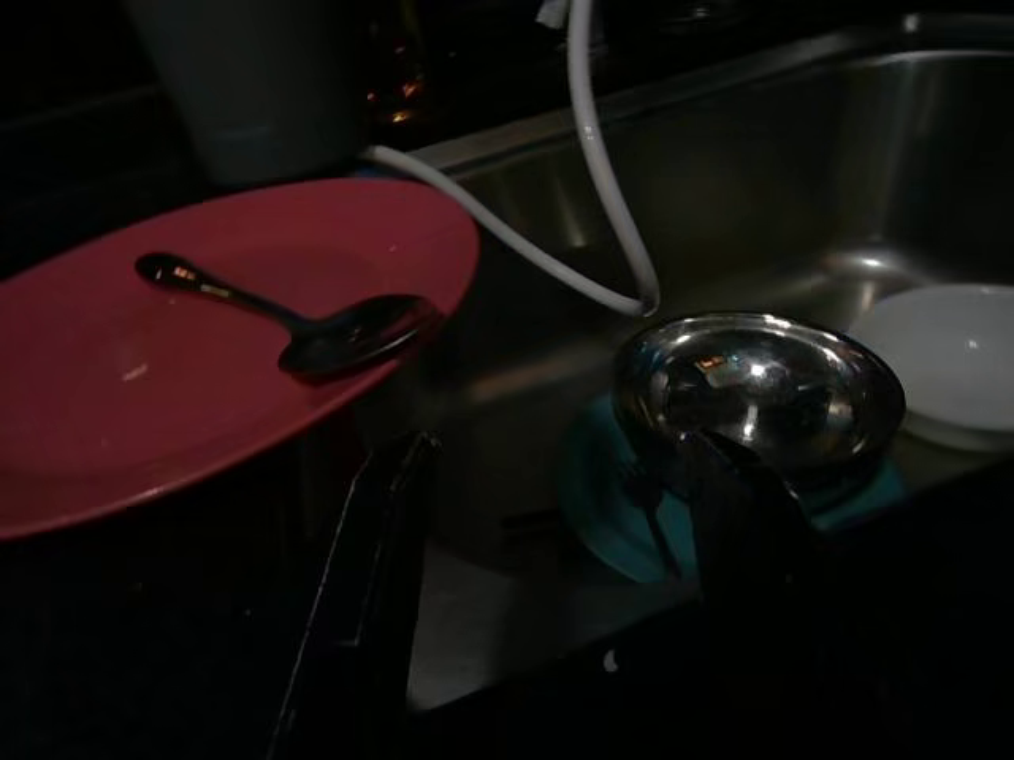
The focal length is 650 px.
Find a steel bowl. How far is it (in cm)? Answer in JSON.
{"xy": [789, 388], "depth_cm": 41.4}
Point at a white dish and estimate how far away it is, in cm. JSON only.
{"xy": [962, 396], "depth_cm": 41.9}
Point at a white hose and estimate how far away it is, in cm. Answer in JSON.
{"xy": [593, 141], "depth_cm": 32.2}
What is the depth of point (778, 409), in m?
0.41
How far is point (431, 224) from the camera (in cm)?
23.6
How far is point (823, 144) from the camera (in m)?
0.50
